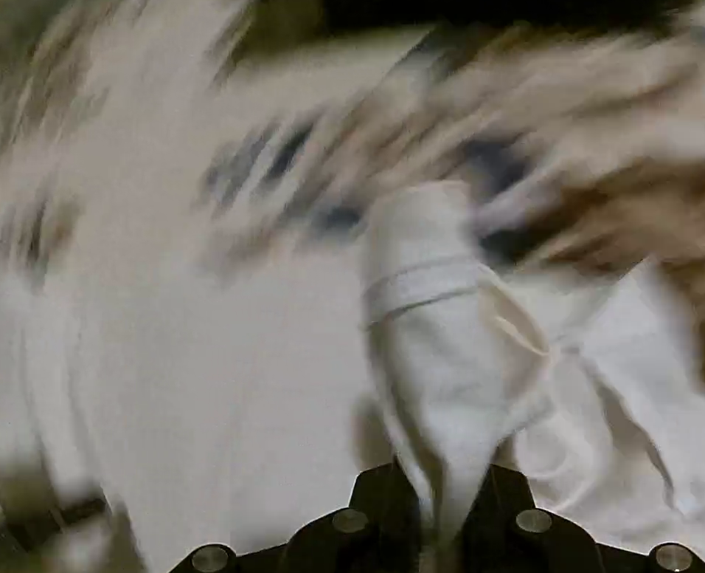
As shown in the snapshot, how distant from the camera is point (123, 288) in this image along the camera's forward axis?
252 millimetres

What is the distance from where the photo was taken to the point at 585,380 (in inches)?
5.83

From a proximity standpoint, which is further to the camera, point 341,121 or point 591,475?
point 341,121

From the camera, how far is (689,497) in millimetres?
121

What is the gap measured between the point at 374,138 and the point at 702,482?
22.6 cm

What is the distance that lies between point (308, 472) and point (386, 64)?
239 millimetres

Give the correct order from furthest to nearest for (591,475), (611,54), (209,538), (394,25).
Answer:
(394,25) > (611,54) > (209,538) > (591,475)

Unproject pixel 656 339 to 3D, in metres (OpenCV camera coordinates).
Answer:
(0.117, 0.020, 0.147)

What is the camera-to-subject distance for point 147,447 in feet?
0.65

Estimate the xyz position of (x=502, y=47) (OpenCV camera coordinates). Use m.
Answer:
(0.087, -0.153, 0.247)

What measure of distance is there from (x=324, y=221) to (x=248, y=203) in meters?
0.05

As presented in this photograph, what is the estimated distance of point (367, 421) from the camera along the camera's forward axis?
6.73 inches

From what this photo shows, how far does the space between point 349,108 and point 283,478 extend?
200mm

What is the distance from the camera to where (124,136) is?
1.119 ft

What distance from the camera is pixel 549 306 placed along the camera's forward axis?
0.554 feet

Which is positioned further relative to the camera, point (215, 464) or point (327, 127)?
point (327, 127)

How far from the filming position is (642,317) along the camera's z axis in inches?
5.98

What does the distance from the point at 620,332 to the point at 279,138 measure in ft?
0.70

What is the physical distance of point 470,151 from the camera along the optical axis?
214 millimetres

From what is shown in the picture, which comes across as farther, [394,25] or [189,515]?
[394,25]

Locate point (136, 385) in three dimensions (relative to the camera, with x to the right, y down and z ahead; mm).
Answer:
(-116, 49, 217)

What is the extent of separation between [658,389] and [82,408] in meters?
0.29

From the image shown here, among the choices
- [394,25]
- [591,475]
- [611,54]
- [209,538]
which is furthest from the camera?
[394,25]
